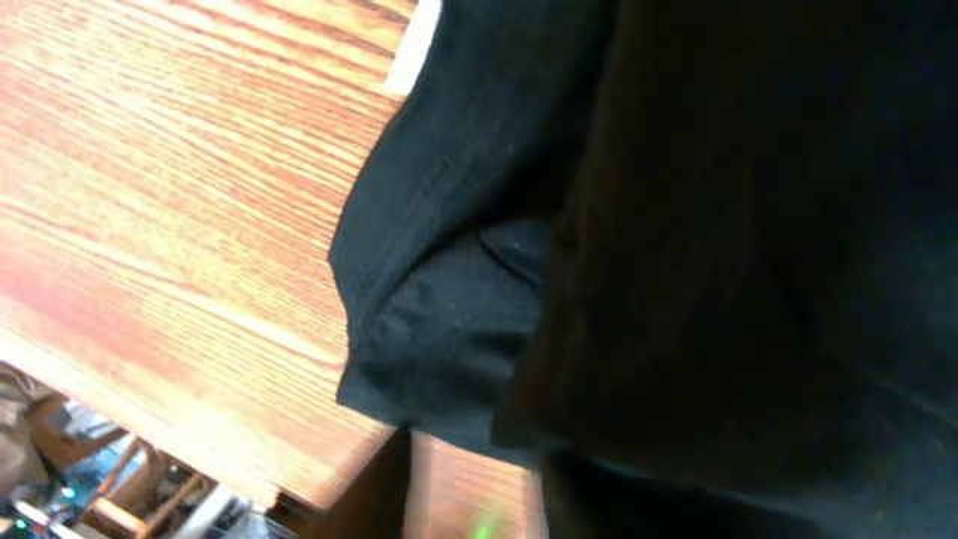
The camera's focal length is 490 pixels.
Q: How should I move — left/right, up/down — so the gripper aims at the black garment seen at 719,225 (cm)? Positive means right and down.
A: (+5.7, -3.1)
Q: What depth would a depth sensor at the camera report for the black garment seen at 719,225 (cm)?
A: 11.5
